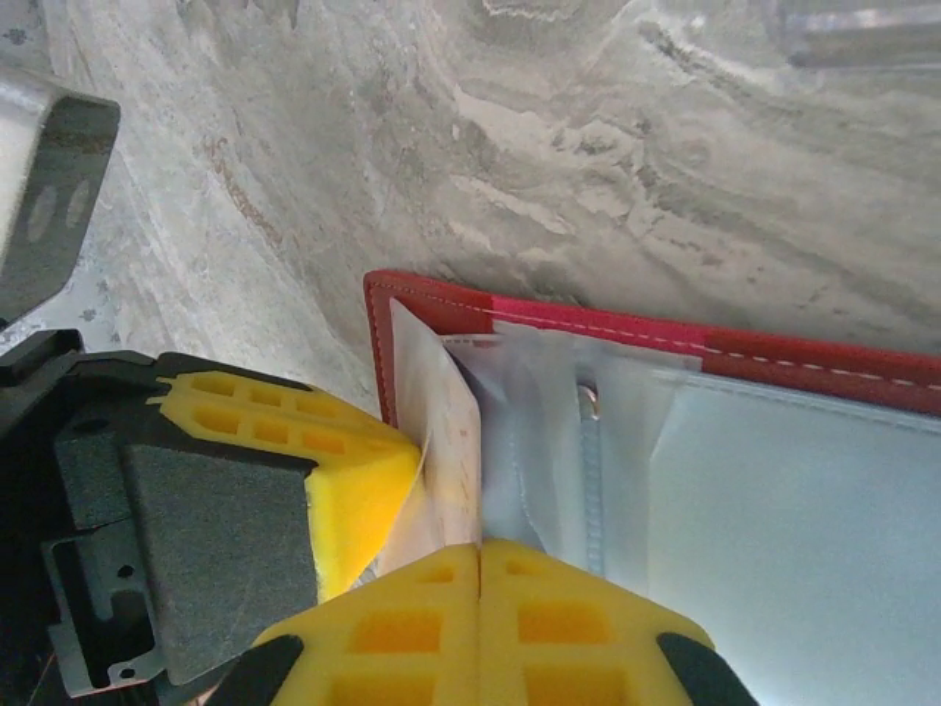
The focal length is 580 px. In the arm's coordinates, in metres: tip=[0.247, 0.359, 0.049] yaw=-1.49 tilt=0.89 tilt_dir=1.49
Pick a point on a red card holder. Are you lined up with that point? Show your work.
Red card holder: at (903, 381)
Spot straight below the gripper: (589, 507)
Error right in the image ~ 0.043 m
Error up in the image ~ 0.038 m
Image right, in the arm's axes = (cos(yaw), sin(yaw)) = (cos(-1.49), sin(-1.49)) = (0.081, -0.997)
Image up, in the arm's axes = (-sin(yaw), cos(yaw)) = (0.997, 0.081)
Move = error right * image right + error up * image up = 0.043 * (0.081, -0.997) + 0.038 * (0.997, 0.081) = (0.041, -0.040) m
New position = tip + move = (0.247, 0.359) + (0.041, -0.040) = (0.288, 0.319) m
Distance to move = sqrt(0.041**2 + (-0.040)**2) = 0.057 m
Lined up (within 0.02 m)? 0.057 >= 0.02, so no
